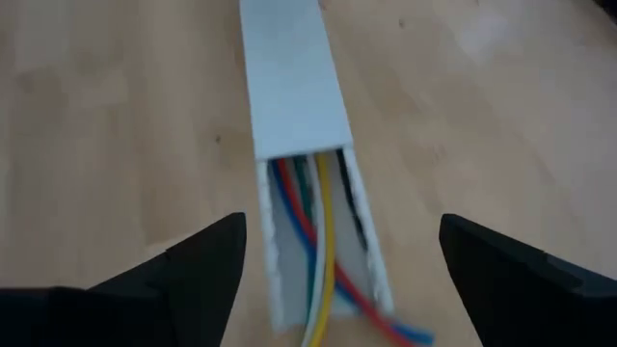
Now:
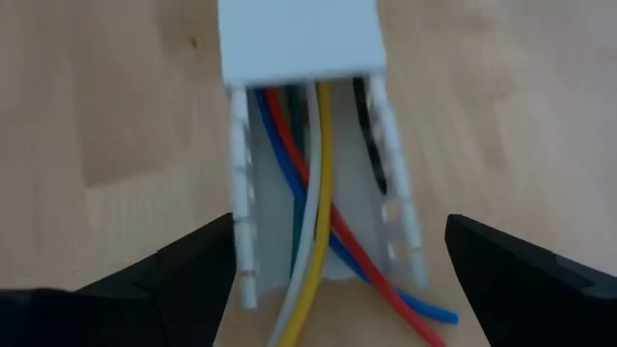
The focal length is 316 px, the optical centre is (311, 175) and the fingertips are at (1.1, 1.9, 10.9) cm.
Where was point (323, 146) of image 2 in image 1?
[325, 208]
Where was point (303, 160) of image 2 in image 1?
[311, 224]
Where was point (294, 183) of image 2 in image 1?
[305, 241]
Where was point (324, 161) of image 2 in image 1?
[326, 222]
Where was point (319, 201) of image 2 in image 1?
[326, 255]
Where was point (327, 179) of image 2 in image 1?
[330, 239]
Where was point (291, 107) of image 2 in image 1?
[298, 177]
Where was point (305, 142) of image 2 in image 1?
[311, 208]
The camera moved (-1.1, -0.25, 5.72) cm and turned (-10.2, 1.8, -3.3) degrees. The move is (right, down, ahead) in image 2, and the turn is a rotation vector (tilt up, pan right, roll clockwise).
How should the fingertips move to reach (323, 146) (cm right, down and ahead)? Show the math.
Same point in image 1: (325, 208)
Lens distortion: small
Without the rotation = (325, 208) rotated by (10.2, -1.8, 3.3) degrees = (315, 152)
Parallax in x = 315 − 323 = -8 px, too small to triangulate
Depth ≈ 12.6 cm
Right of the camera = (x − centre x) × depth ÷ focal length = (323 − 311) × 12.6 ÷ 316 = 0.5 cm
Down from the camera = (y − centre y) × depth ÷ focal length = (146 − 175) × 12.6 ÷ 316 = -1.2 cm
From the fingertips = (right, down, depth) − fingertips = (0.5, -1.2, 12.6) − (1.1, 1.9, 10.9) = (-0.6, -3.1, 1.7) cm
Would the fingertips close on that exact spot? no
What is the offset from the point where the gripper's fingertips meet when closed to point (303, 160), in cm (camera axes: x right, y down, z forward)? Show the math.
Same point in image 1: (311, 224)
Lens distortion: small
Without the rotation = (311, 224) rotated by (10.2, -1.8, 3.3) degrees = (300, 167)
Parallax in y = 167 − 160 = 7 px, too small to triangulate
Depth ≈ 12.9 cm
Right of the camera = (x − centre x) × depth ÷ focal length = (303 − 311) × 12.9 ÷ 316 = -0.3 cm
Down from the camera = (y − centre y) × depth ÷ focal length = (160 − 175) × 12.9 ÷ 316 = -0.6 cm
From the fingertips = (right, down, depth) − fingertips = (-0.3, -0.6, 12.9) − (1.1, 1.9, 10.9) = (-1.4, -2.5, 2.0) cm
Would the fingertips close on that exact spot? no
